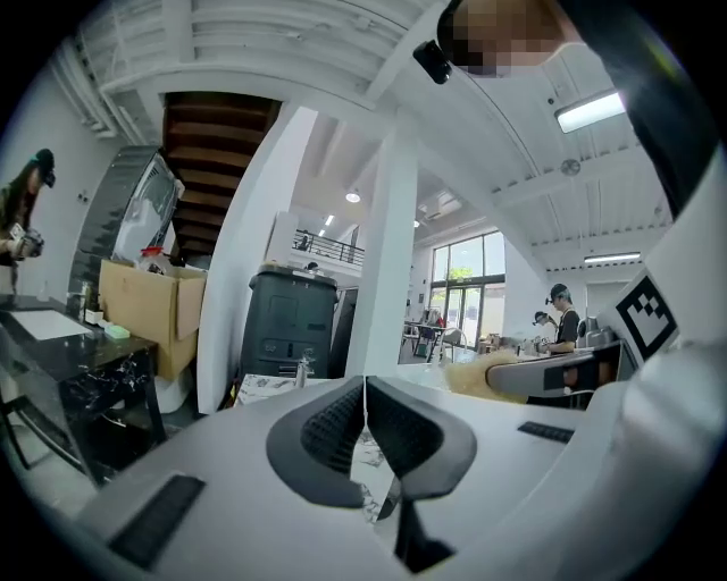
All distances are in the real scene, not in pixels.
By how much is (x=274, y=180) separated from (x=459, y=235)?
665.9 centimetres

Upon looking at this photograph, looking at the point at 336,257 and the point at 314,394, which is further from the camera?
the point at 336,257

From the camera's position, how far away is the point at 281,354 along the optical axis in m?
0.921

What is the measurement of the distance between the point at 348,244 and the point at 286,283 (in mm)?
5802

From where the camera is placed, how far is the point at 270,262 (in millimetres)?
940

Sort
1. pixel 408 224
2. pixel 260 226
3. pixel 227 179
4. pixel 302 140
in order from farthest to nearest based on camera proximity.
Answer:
pixel 302 140, pixel 227 179, pixel 260 226, pixel 408 224

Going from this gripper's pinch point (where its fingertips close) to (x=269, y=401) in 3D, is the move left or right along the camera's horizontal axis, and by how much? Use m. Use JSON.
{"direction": "left", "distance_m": 0.054}

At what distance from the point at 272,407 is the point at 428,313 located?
20.293 ft

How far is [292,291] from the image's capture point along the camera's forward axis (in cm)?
97.6

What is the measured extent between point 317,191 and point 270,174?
4.121 meters

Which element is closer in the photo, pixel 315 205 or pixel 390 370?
pixel 390 370

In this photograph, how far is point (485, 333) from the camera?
496.7 cm

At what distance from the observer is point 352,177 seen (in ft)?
13.364

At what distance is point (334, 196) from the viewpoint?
4.744 meters

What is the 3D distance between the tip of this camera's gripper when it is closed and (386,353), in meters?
0.820

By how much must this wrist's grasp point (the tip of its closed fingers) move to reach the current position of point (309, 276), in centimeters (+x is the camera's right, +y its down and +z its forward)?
(-31.9, -14.7, 86.4)

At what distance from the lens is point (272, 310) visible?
0.920 m

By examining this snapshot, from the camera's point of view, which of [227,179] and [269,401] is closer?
[269,401]

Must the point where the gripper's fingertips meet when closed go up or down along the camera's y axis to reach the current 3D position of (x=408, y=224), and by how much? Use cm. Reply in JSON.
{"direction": "up", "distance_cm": 46.8}

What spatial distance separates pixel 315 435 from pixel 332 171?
5041mm

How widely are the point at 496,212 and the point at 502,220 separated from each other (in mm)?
216

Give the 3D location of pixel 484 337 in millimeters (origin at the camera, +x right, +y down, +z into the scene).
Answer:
(3850, 1438, 4689)

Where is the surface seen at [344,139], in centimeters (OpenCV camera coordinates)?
(-38.2, -324.9, 290.2)

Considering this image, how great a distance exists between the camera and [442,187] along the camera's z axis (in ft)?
13.376

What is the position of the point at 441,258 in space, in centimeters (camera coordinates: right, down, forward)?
(318.4, -139.4, 655.1)

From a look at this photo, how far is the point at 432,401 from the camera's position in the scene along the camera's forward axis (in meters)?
0.071

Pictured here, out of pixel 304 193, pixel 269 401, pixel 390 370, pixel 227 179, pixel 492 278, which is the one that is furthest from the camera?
pixel 492 278
